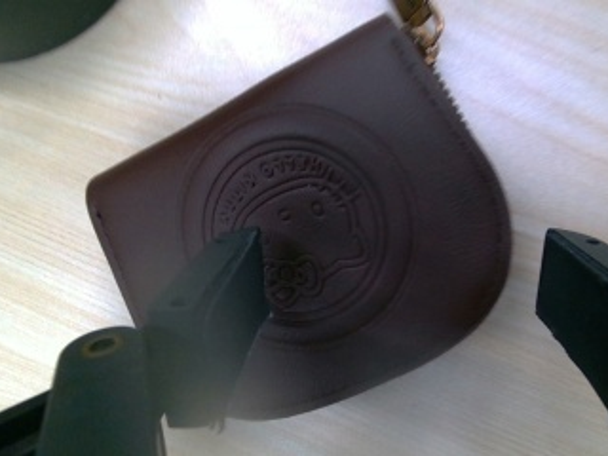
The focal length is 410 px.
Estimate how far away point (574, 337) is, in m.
0.09
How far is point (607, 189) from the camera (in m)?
0.12
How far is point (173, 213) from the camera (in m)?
0.11
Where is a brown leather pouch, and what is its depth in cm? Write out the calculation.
Location: (335, 160)
Endpoints: (231, 101), (389, 377)
Size in the image = √((389 − 231)² + (377 − 101)²) = 318 px
Physical size ≈ 8.3 cm
Distance from the camera = focal length × physical size ÷ size in the image = 410 × 8.3 ÷ 318 = 10.7 cm
